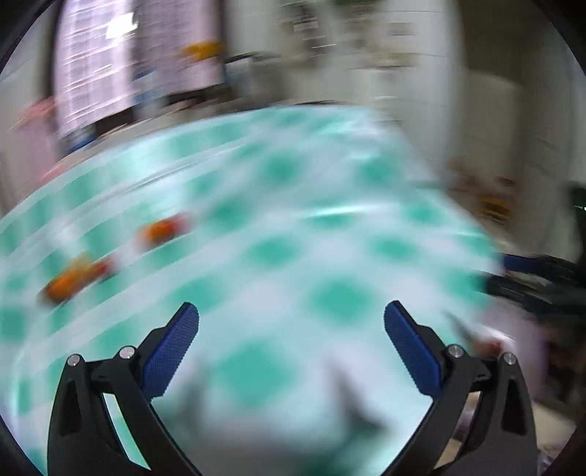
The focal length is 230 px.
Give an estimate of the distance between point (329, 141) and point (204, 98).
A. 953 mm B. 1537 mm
A
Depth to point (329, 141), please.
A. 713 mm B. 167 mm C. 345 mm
C
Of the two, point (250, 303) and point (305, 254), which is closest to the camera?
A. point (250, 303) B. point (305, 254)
A
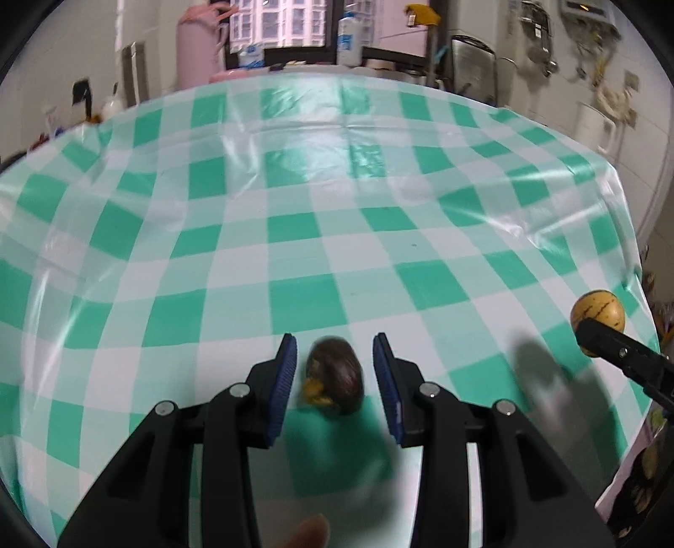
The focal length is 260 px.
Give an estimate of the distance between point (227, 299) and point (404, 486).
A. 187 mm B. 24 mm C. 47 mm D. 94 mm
A
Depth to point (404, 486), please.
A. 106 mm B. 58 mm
A
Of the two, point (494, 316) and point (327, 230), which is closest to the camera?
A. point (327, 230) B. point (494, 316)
B
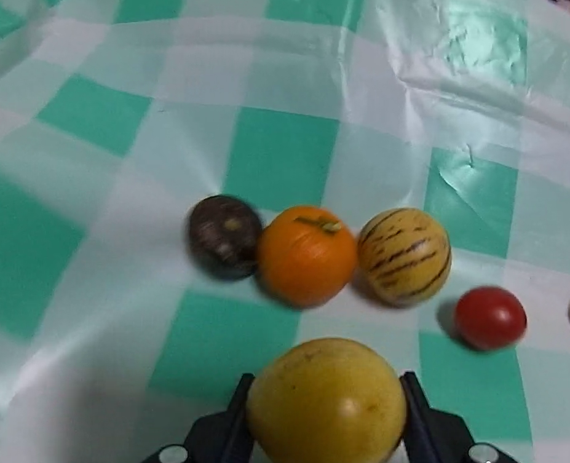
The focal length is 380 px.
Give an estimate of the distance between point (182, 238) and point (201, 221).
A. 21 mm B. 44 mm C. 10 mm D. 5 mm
A
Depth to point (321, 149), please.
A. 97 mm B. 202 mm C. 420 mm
B
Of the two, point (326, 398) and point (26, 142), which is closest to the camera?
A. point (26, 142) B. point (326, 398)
B
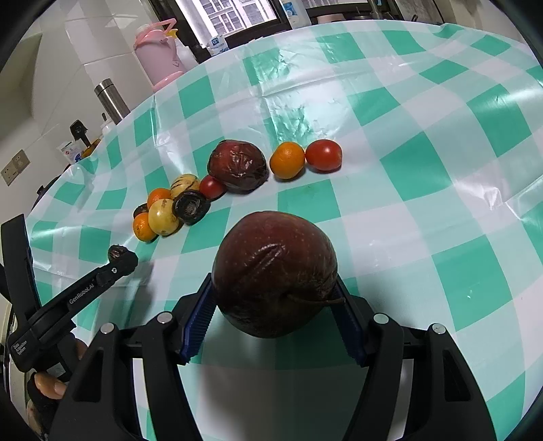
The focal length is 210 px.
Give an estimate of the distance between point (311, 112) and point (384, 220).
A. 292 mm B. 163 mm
B
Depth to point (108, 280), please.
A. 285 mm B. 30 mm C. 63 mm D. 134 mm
D
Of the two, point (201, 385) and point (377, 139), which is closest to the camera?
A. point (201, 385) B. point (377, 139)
A
